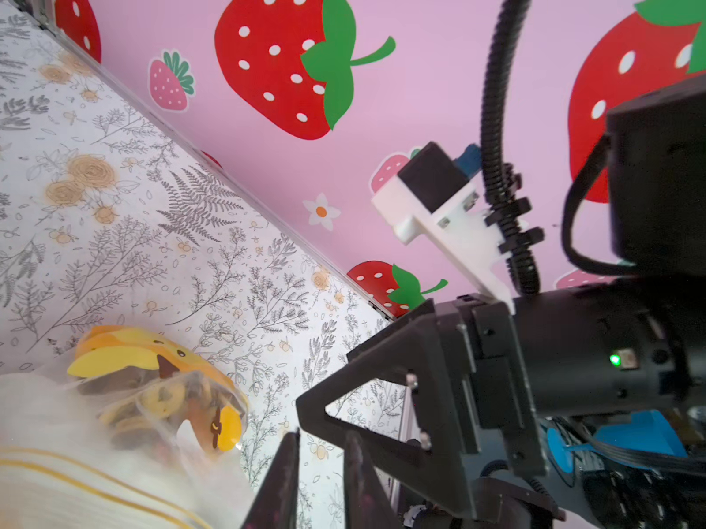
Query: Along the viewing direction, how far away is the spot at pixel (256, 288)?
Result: Looks like 36.1 centimeters.
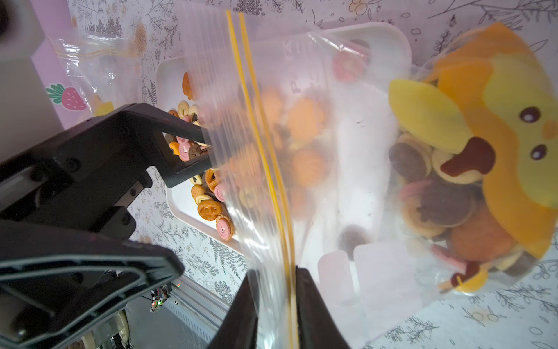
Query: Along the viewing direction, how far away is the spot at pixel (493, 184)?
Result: Looks like 10.1 centimeters.
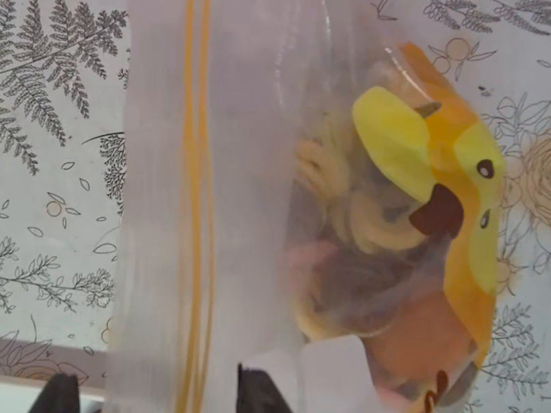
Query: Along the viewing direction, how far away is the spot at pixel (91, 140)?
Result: Looks like 21.7 centimeters.
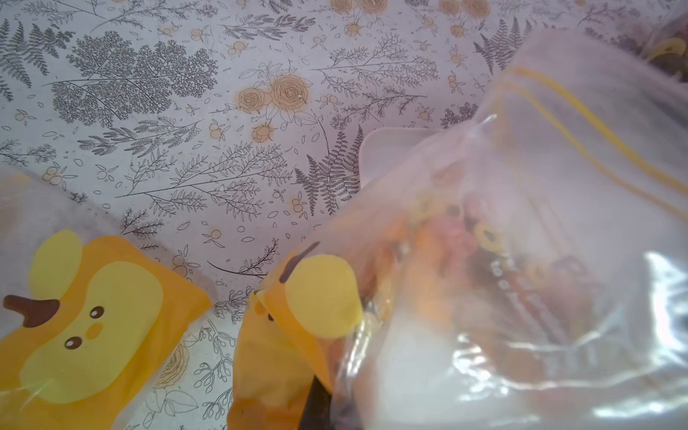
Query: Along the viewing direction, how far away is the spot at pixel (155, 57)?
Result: Looks like 27.0 centimeters.
